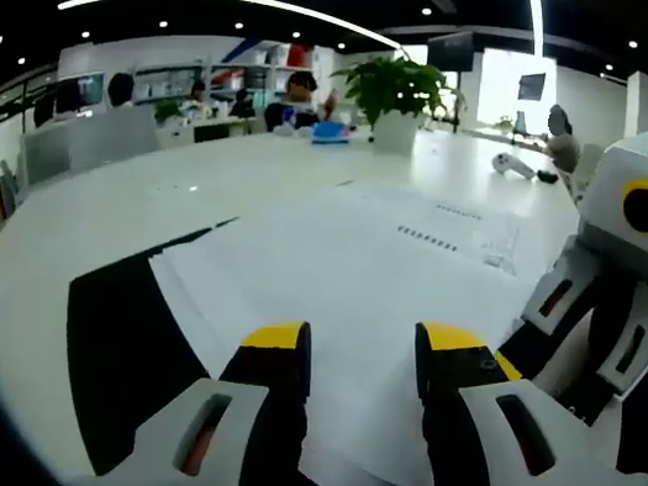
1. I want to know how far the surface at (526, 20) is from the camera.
204.6 centimetres
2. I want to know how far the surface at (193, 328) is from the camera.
15.2 centimetres
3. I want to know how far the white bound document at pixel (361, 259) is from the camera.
22.4 centimetres
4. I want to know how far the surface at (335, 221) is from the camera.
28.9 centimetres
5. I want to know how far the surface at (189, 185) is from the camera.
42.0 centimetres
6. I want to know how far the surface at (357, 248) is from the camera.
23.9 centimetres
